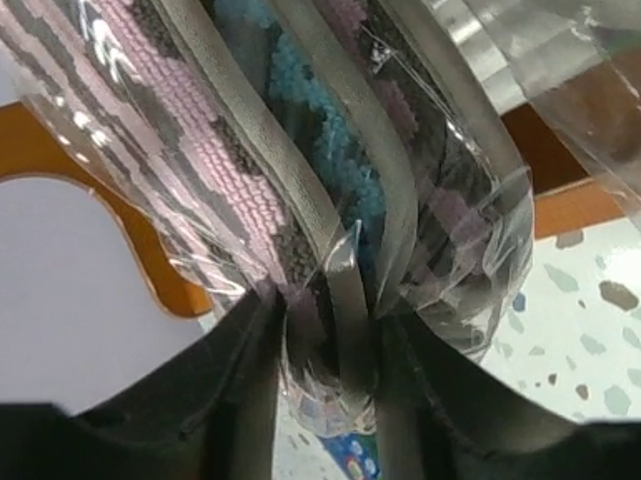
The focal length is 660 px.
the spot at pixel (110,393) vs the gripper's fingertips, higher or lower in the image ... Lower.
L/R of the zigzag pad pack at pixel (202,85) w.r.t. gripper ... Left.
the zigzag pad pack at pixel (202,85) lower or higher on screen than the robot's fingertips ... Higher.
